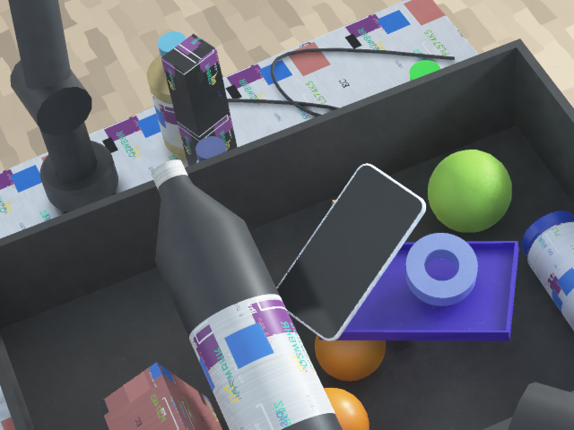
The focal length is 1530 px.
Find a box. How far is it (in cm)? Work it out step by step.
Pixel: (198, 94)
Endpoints: (173, 104), (224, 91)
Apparent size = sqrt((224 - 173)^2 + (104 - 91)^2) = 53 px
True size ≈ 5.3 cm
Depth = focal length * true size / apparent size = 1530 * 5.3 / 53 = 153.0 cm
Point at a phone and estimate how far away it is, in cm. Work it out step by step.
Pixel: (350, 252)
Endpoints: (301, 321), (397, 182)
Apparent size = sqrt((397 - 301)^2 + (321 - 182)^2) = 169 px
True size ≈ 15.4 cm
Depth = focal length * true size / apparent size = 1530 * 15.4 / 169 = 139.4 cm
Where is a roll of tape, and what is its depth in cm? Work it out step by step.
Pixel: (449, 252)
Endpoints: (405, 269), (477, 269)
Apparent size = 477 - 405 = 72 px
True size ≈ 6.5 cm
Depth = focal length * true size / apparent size = 1530 * 6.5 / 72 = 138.1 cm
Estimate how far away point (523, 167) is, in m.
1.594
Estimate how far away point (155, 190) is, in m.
1.484
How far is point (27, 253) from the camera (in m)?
1.477
